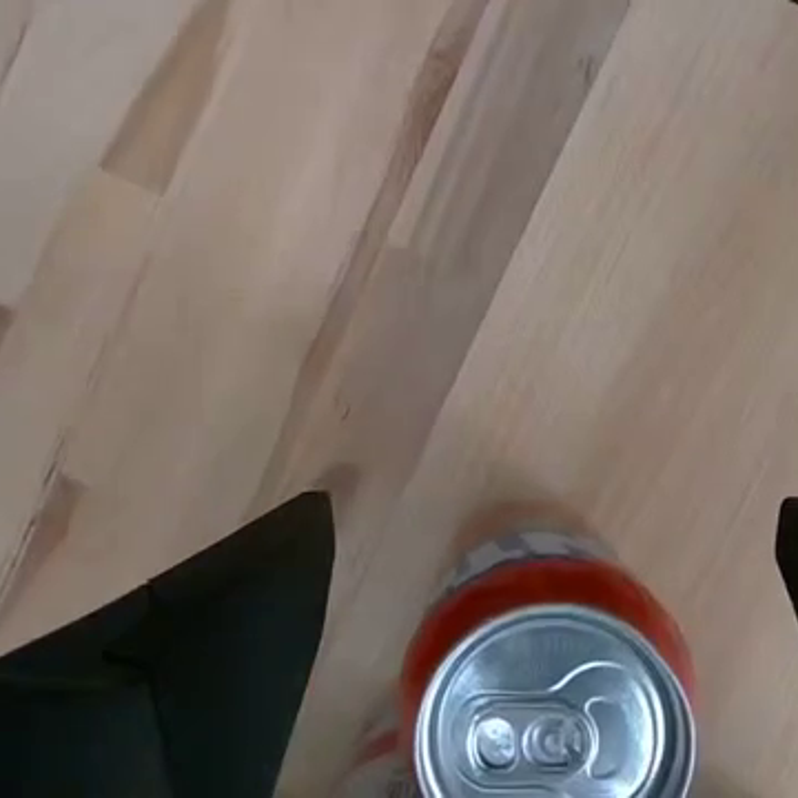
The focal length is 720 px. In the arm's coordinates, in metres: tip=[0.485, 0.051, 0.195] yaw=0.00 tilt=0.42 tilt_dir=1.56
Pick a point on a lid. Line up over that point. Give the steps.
Lid: pixel (553, 712)
Where the gripper would land: (531, 474)
Gap right in the picture ≈ -0.001 m
Gap up in the picture ≈ -0.040 m
Picture right, in the arm's axes = (cos(yaw), sin(yaw)) = (cos(0.00), sin(0.00)) = (1.000, 0.000)
Picture up, in the arm's axes = (-sin(yaw), cos(yaw)) = (0.000, 1.000)
Move = gap right × picture right + gap up × picture up = -0.001 × (1.000, 0.000) + (-0.040) × (0.000, 1.000) = (-0.001, -0.040) m
Target = tip + move = (0.485, 0.051) + (-0.001, -0.040) = (0.484, 0.011) m
Distance to move = √((-0.001)² + (-0.040)²) = 0.040 m
Lined up before moving (within 0.02 m)? 0.040 ≥ 0.02, so no
